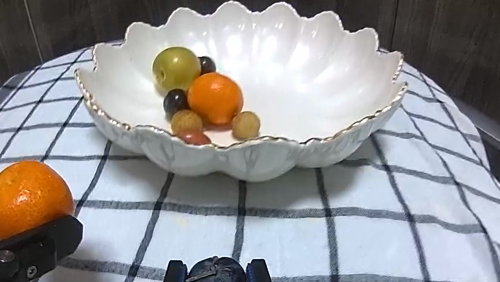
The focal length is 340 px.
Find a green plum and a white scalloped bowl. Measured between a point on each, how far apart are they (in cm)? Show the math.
Green plum: pixel (176, 65), depth ≈ 30.6 cm
White scalloped bowl: pixel (320, 87), depth ≈ 32.6 cm
Difference across the image ≈ 14.7 cm
Depth difference = 32.6 - 30.6 = 2.0 cm
Distance = √(difference across the image² + depth difference²) = √(14.7² + 2.0²) = 14.8 cm
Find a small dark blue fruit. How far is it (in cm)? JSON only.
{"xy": [215, 281], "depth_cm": 11.4}
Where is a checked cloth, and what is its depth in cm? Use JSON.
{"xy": [402, 245], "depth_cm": 19.1}
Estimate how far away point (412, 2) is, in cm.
38.8
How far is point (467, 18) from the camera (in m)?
0.33
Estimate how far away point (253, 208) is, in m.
0.23
